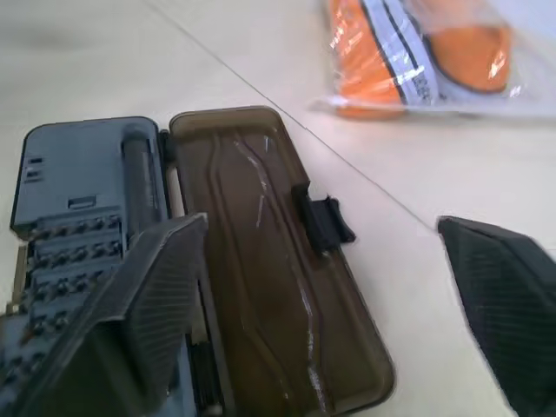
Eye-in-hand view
Q1. Give me the depth of the spot at pixel column 534, row 387. (Unit: meters) No need to be exact. Digits only.
A1. 0.06

Q2. Give me the depth of the spot at pixel column 32, row 228. (Unit: meters) No need to be exact. Digits only.
A2. 0.17

Q3. Give me the depth of the spot at pixel column 516, row 303. (Unit: meters) No need to be exact. Digits only.
A3. 0.07

